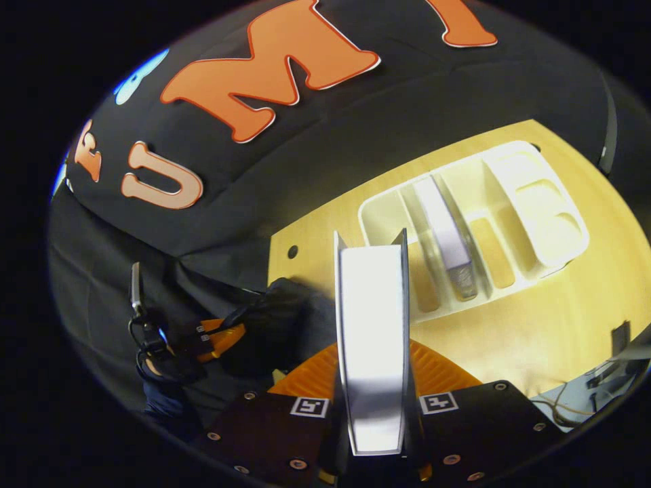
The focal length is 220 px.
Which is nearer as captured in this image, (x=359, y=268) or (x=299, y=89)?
(x=359, y=268)

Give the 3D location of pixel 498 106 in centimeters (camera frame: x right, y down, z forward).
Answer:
(43.0, -43.4, 32.6)

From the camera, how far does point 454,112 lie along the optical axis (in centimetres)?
38.6

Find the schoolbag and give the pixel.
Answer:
[282, 318]

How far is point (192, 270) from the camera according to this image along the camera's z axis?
2.817ft

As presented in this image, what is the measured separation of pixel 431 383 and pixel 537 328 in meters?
0.40

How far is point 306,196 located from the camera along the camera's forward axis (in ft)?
2.31

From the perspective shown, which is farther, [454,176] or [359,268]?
[454,176]

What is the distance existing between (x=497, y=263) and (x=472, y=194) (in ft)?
0.58

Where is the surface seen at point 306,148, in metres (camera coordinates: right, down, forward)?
(-0.059, -0.274, 0.512)

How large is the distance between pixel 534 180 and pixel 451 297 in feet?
1.04

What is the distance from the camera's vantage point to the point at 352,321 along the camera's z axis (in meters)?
0.11

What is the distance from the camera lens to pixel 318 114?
1.352 feet

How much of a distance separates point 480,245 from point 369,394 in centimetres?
43.8

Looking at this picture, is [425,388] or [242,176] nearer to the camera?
[425,388]

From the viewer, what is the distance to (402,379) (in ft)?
0.31

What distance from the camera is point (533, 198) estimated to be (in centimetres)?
22.8

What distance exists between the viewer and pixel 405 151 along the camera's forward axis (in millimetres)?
542
